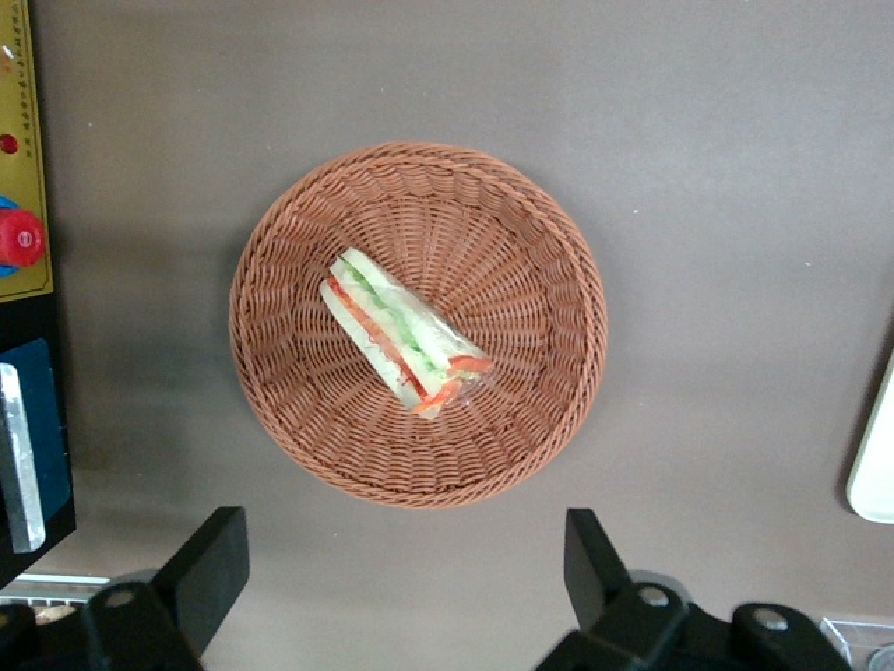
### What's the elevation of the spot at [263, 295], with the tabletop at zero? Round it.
0.03 meters

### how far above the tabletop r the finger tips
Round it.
0.31 meters

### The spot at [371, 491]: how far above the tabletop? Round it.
0.06 meters

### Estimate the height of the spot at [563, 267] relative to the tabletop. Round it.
0.05 meters

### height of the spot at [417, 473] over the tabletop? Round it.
0.05 meters

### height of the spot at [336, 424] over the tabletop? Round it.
0.02 meters

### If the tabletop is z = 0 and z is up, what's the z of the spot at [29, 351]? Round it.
0.07 meters

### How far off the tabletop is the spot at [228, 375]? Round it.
0.00 meters

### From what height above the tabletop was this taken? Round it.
0.45 meters

